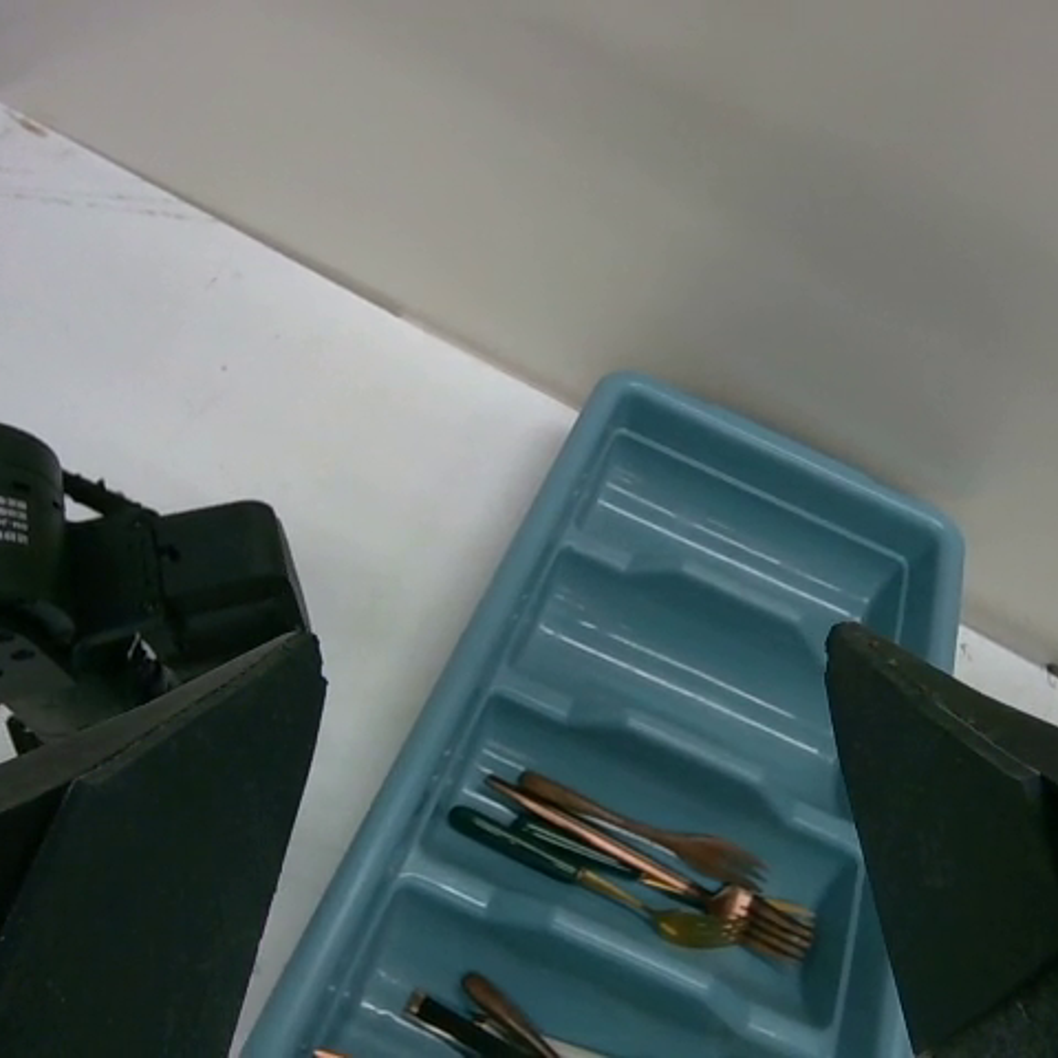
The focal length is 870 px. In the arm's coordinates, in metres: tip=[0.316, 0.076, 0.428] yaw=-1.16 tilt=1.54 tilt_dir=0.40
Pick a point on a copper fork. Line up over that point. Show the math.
Copper fork: pixel (710, 854)
Going straight down, the gripper lands at: (394, 1023)
Error right in the picture ≈ 0.176 m
Error up in the picture ≈ 0.096 m
Picture right, in the arm's axes = (cos(yaw), sin(yaw)) = (cos(-1.16), sin(-1.16)) = (0.399, -0.917)
Picture up, in the arm's axes = (-sin(yaw), cos(yaw)) = (0.917, 0.399)
Move = error right × picture right + error up × picture up = 0.176 × (0.399, -0.917) + 0.096 × (0.917, 0.399) = (0.158, -0.123) m
Goal = tip + move = (0.316, 0.076) + (0.158, -0.123) = (0.474, -0.047) m
Length of the move = √(0.158² + (-0.123)²) = 0.200 m
Lined up to begin with (within 0.02 m)? 0.200 ≥ 0.02, so no
